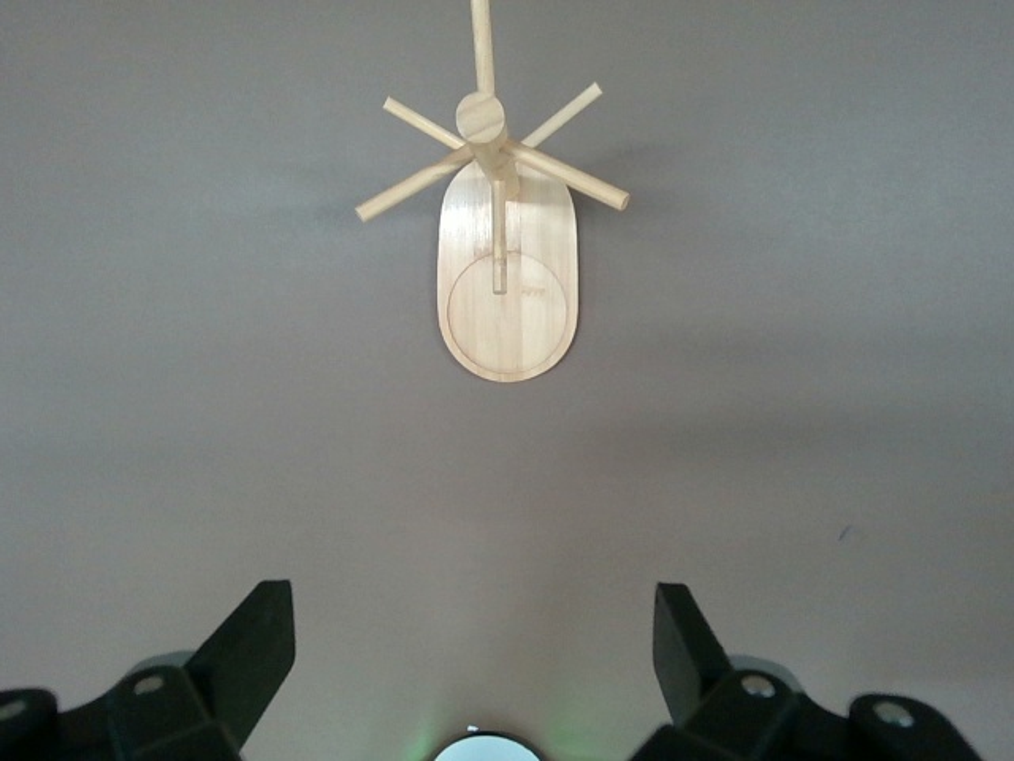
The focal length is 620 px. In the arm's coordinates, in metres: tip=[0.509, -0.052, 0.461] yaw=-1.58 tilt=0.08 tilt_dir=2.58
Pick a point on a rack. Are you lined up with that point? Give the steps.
Rack: pixel (504, 256)
Going straight down, the gripper lands at: (521, 377)
Gap right in the picture ≈ -0.007 m
Gap up in the picture ≈ 0.114 m
Picture right, in the arm's axes = (cos(yaw), sin(yaw)) = (cos(-1.58), sin(-1.58)) = (-0.009, -1.000)
Picture up, in the arm's axes = (-sin(yaw), cos(yaw)) = (1.000, -0.009)
Move = gap right × picture right + gap up × picture up = -0.007 × (-0.009, -1.000) + 0.114 × (1.000, -0.009) = (0.114, 0.006) m
Target = tip + move = (0.509, -0.052) + (0.114, 0.006) = (0.623, -0.046) m
Length of the move = √(0.114² + 0.006²) = 0.114 m
Lined up (within 0.02 m)? 0.114 ≥ 0.02, so no
